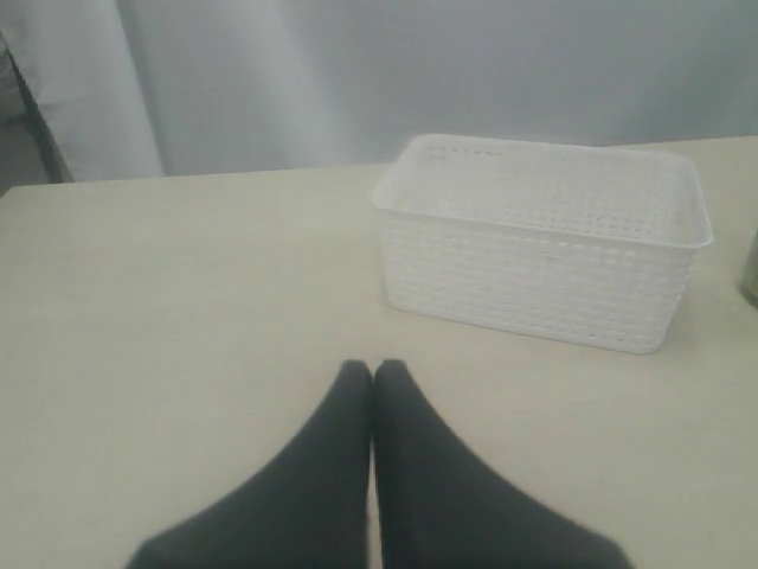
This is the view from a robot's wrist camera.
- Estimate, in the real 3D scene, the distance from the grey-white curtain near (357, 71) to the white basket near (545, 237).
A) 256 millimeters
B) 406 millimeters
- B) 406 millimeters
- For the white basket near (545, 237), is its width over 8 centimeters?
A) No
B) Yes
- B) Yes
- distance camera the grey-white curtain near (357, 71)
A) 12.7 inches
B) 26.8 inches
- B) 26.8 inches
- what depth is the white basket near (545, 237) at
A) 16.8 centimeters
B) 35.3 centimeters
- B) 35.3 centimeters
